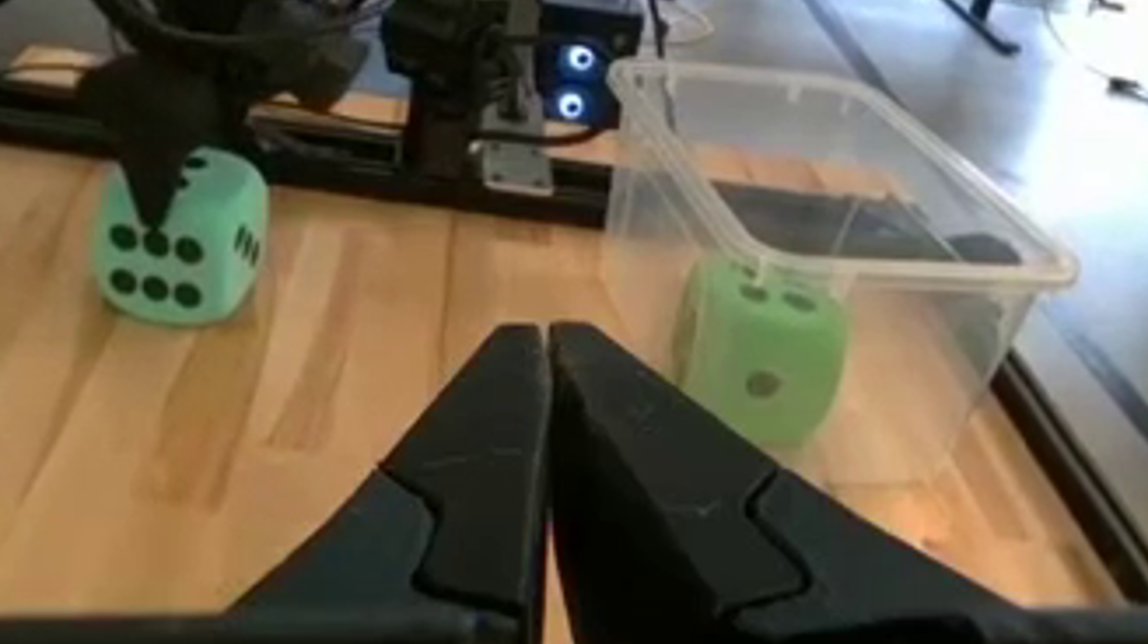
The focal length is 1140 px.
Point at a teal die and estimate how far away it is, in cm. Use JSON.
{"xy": [173, 271], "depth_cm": 63.4}
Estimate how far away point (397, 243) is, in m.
0.77
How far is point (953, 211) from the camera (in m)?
0.67
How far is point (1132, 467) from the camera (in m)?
2.03
